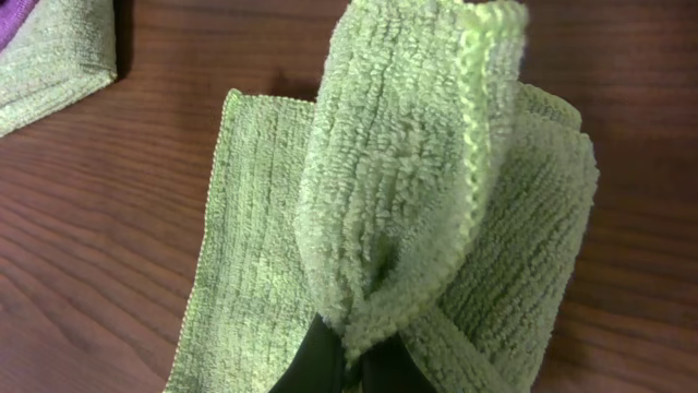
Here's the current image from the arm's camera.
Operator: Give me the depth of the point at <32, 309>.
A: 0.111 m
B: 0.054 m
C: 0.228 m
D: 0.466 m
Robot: C
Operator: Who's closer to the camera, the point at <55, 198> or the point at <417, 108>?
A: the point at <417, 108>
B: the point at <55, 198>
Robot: A
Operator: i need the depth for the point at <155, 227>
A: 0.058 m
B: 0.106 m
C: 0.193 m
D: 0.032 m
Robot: C
